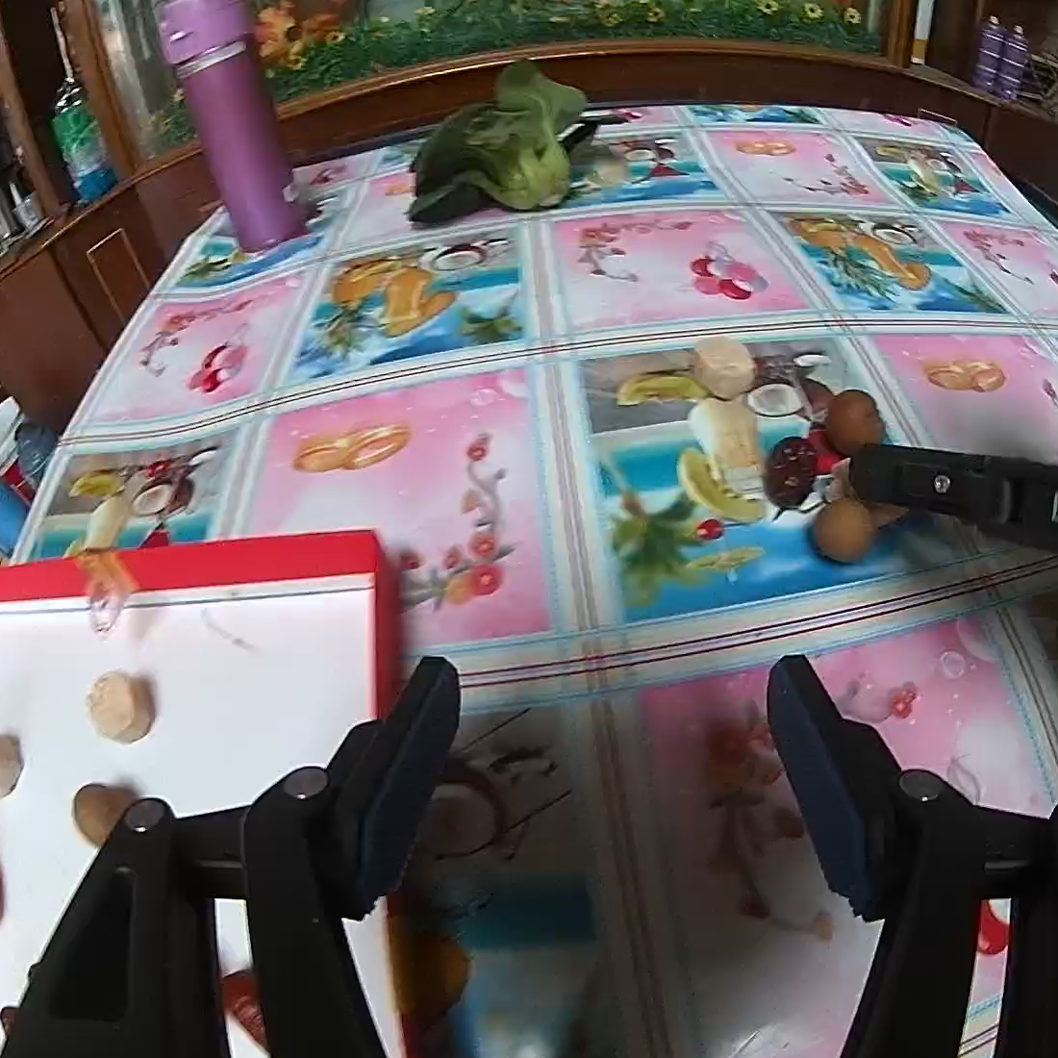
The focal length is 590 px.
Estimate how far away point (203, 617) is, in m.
0.18
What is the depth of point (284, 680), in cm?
16.5
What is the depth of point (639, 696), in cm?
16.7
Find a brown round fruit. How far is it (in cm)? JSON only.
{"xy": [843, 529], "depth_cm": 18.0}
